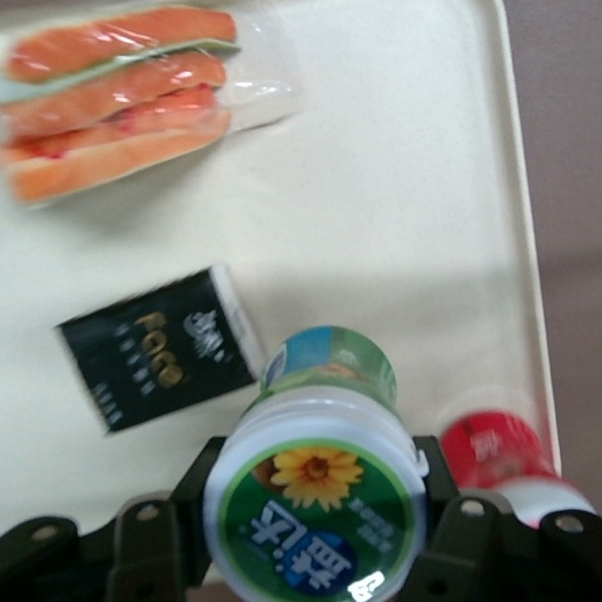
Prompt: Verify: width of the black packet at pixel (158, 352) > 4.6 cm?
Response: Yes.

Prompt: The green gum at pixel (314, 493) and the tray at pixel (394, 152): which is further from the camera?
Response: tray

Prompt: How long would a straight line from the black packet at pixel (158, 352) to the red-lidded bottle at pixel (499, 453) be? Use centimetres. Just the number.
Response: 15.2

